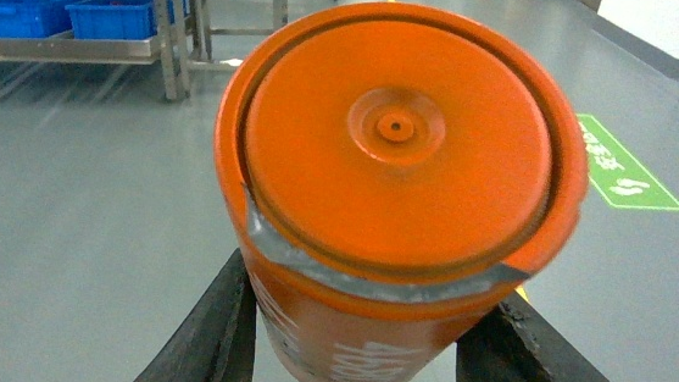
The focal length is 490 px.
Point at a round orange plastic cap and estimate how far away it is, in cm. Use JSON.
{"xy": [399, 149], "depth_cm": 6.5}
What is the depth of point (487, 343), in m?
0.074
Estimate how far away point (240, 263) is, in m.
0.081
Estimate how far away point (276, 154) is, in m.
0.064
